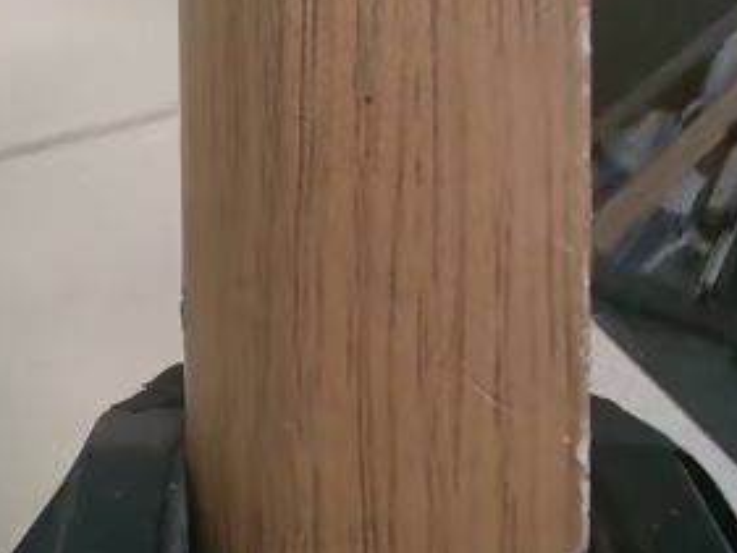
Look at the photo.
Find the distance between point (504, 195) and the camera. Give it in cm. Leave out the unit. 7.4
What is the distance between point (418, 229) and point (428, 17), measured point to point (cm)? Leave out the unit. 1.6
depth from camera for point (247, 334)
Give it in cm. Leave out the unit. 7.4
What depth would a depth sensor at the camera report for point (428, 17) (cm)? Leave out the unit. 7.6
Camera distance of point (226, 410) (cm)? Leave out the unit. 7.4
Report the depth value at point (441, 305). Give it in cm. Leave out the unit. 7.3
